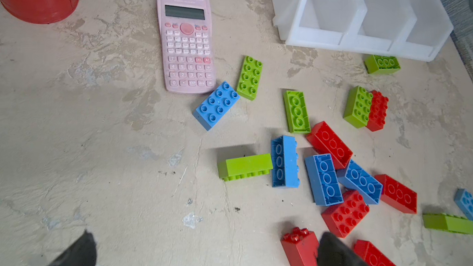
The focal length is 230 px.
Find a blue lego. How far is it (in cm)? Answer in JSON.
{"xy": [353, 176], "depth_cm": 34.7}
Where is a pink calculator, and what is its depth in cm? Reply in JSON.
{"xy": [184, 9], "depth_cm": 35.2}
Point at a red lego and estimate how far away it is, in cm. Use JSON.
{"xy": [364, 248], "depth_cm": 30.9}
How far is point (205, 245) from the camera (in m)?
0.27
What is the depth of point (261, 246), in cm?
29.1
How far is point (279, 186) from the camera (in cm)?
31.1
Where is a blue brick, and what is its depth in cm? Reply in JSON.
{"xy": [223, 98], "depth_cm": 32.1}
